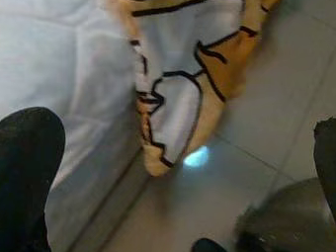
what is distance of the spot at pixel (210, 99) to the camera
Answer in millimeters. 502 mm, roughly.
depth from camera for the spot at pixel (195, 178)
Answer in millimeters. It's about 943 mm away.
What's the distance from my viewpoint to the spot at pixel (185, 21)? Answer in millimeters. I'd estimate 440 mm.
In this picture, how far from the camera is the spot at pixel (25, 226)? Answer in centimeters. 7.9 cm.
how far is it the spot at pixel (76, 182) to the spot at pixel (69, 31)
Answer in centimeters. I'd say 16.1 cm.
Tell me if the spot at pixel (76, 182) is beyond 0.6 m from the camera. no
